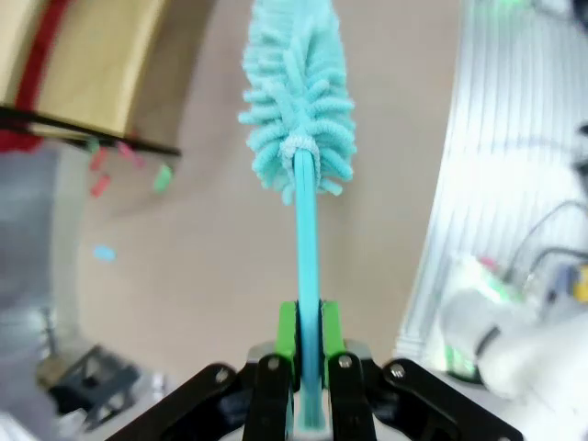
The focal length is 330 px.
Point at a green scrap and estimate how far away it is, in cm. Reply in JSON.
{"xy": [163, 178], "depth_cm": 51.2}
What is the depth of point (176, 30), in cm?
49.3
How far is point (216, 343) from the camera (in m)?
0.524
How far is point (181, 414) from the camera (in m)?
0.081
